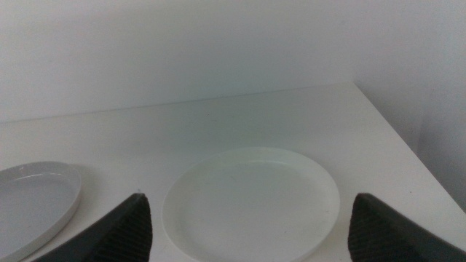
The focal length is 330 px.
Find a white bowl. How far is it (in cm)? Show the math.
Position in the image: (250, 204)
Edge pixels: (164, 204), (339, 204)
Size in the image = 339 - 164 = 175 px
True size: about 18.2 cm
Distance from the camera = focal length * true size / size in the image = 330 * 18.2 / 175 = 34.3 cm
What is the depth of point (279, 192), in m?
0.373
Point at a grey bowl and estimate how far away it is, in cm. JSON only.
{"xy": [33, 204], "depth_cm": 41.1}
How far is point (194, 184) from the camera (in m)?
0.395
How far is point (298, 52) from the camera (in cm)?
60.3
